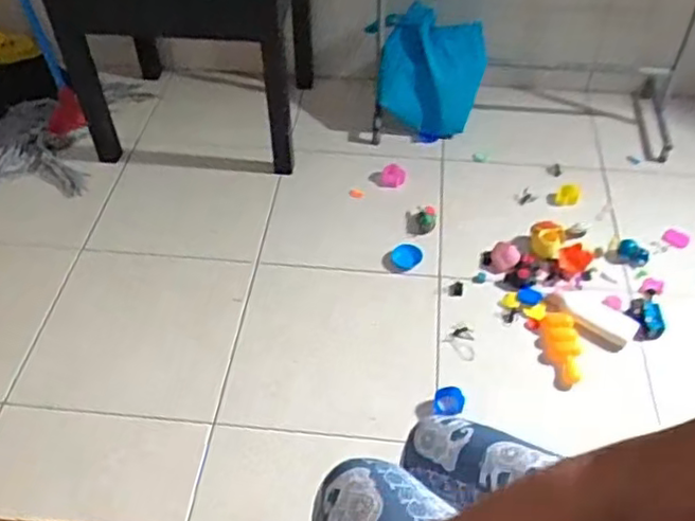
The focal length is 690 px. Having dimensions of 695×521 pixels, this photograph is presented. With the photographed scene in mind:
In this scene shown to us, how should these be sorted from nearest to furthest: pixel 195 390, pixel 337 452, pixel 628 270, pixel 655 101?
pixel 337 452 < pixel 195 390 < pixel 628 270 < pixel 655 101

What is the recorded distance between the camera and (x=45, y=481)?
123.0 cm

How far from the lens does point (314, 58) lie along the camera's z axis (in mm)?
1920

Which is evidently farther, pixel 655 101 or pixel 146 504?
pixel 655 101

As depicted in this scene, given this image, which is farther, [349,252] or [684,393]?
[349,252]

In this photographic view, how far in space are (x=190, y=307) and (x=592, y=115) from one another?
136.6 cm

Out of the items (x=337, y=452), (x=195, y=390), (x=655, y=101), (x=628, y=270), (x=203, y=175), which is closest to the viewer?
(x=337, y=452)

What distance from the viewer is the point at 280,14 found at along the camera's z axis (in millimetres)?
1640

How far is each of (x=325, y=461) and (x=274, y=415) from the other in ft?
0.409

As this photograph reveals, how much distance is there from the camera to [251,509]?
1176mm

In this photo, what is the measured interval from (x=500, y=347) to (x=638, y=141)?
35.36 inches

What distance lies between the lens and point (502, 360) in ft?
4.548

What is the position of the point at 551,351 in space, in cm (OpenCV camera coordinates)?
(40.7, 18.1, 138.3)

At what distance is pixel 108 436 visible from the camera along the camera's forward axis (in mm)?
1268

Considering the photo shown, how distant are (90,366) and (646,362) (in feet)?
3.565

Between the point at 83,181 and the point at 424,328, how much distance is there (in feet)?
3.178

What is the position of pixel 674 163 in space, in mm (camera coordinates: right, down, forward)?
(876, -260, 1857)

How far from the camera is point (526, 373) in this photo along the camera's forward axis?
4.493ft

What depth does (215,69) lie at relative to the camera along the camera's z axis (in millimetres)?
2044

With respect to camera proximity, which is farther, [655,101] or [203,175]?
[655,101]

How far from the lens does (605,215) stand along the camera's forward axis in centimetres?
167.4

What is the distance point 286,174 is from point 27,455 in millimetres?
878

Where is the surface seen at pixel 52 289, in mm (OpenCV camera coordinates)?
(-673, 66, 1581)
